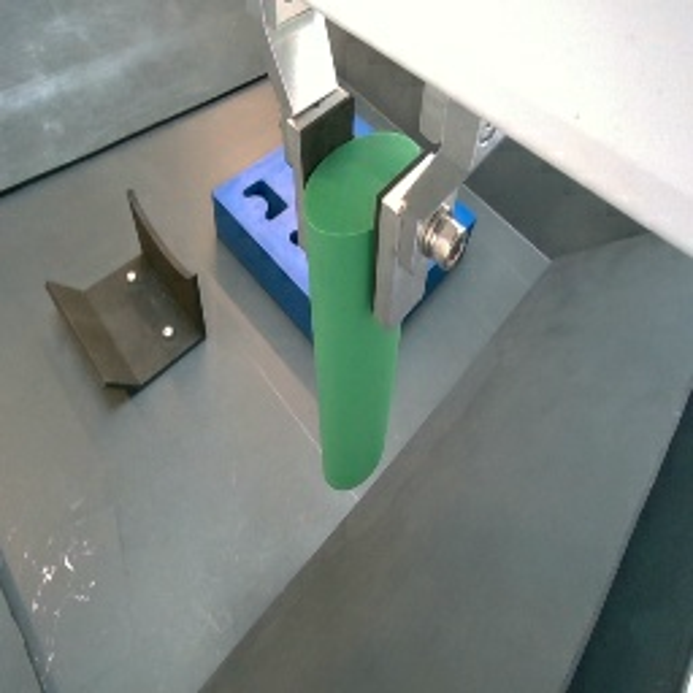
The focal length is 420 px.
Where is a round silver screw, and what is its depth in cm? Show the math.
Location: (445, 239)
Edges: (429, 226), (462, 253)
Span in the image = √((462 − 429)² + (253 − 226)²) = 43 px
Physical span ≈ 1.0 cm
Distance from the camera = focal length × physical span / span in the image = 420 × 1.0 / 43 = 9.8 cm
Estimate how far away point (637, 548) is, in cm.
23.3
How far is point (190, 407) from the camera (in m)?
0.418
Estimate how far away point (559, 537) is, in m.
0.254
